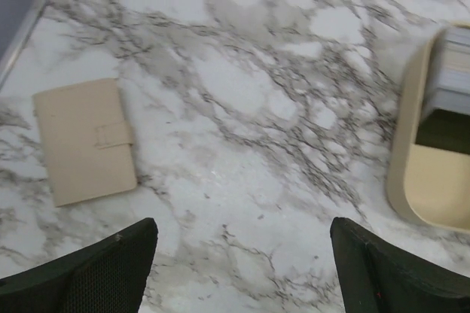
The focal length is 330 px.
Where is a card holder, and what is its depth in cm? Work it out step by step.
Position in the image: (84, 127)
Edge pixels: (74, 84), (99, 196)
Size in pixels = sqrt((99 - 74)**2 + (196 - 84)**2) = 115 px
Actual size ~ 10.5 cm
Distance = focal length * actual size / size in pixels = 330 * 10.5 / 115 = 30.1 cm
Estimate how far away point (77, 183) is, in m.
0.287
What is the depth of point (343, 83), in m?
0.329
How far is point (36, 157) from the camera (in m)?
0.303
